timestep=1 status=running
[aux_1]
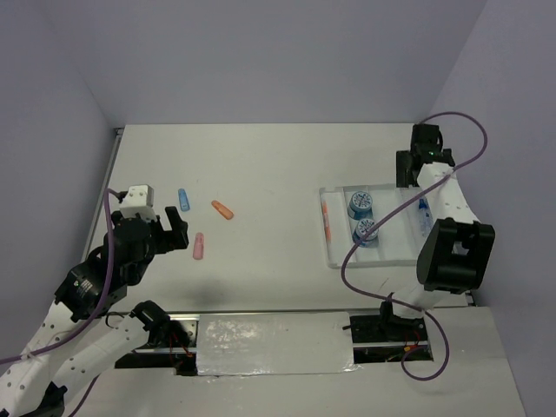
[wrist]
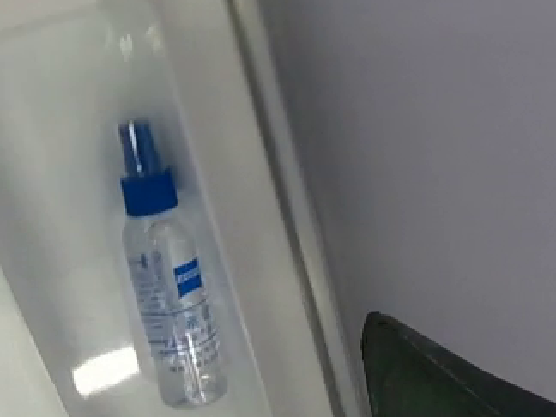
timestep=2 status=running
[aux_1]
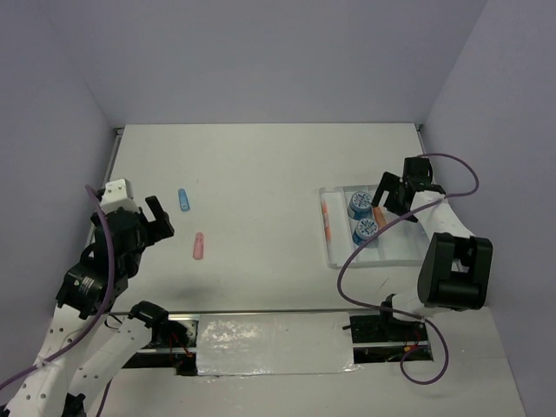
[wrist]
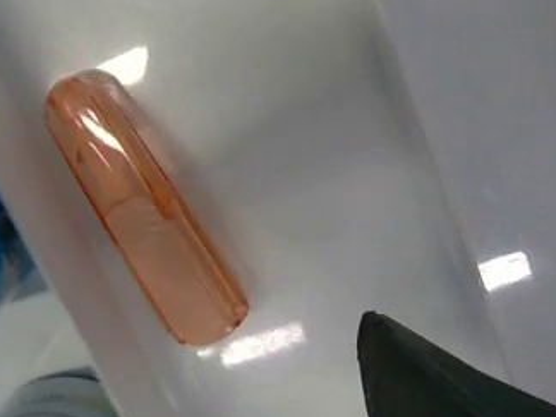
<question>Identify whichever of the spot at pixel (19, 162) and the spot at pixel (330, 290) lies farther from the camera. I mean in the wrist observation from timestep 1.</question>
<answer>the spot at pixel (330, 290)</answer>
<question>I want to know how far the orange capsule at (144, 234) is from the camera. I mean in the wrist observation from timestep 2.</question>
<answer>~7.5 in</answer>
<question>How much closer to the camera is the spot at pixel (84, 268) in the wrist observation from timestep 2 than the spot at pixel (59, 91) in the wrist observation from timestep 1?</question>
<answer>3.1 in</answer>
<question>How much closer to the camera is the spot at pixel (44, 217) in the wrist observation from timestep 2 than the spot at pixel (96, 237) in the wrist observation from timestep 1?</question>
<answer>4.1 in</answer>
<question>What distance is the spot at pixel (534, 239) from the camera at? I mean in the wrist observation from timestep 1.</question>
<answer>~10.3 in</answer>
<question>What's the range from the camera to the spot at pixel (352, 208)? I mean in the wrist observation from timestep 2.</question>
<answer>~7.7 in</answer>
